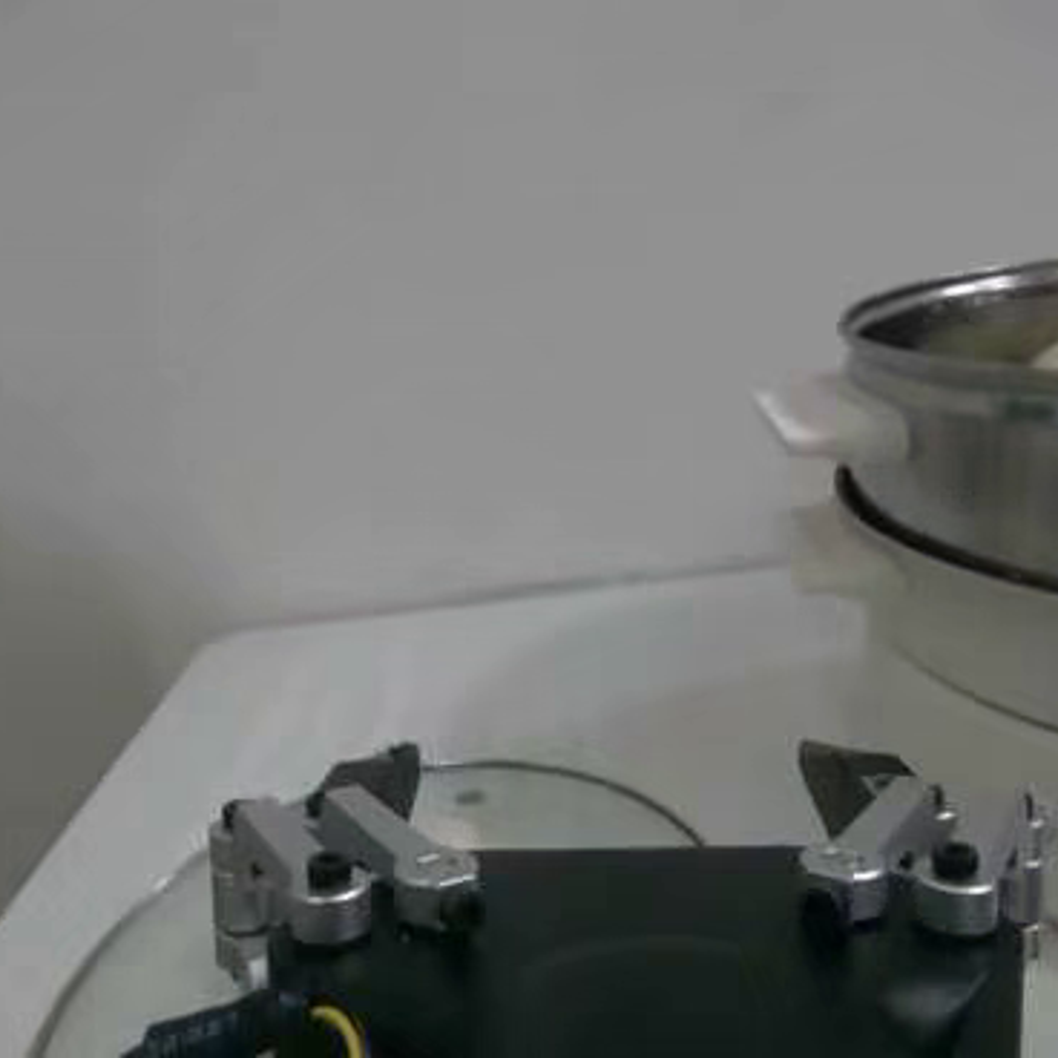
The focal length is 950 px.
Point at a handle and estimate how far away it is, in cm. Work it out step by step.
Pixel: (832, 421)
Edge pixels: (766, 419), (904, 419)
Span in the image = 904 - 766 = 138 px
Actual span ≈ 5.3 cm
Distance = focal length × actual span / span in the image = 950 × 5.3 / 138 = 36.5 cm
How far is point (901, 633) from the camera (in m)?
0.381
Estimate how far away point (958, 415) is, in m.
0.318
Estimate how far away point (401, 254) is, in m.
0.631
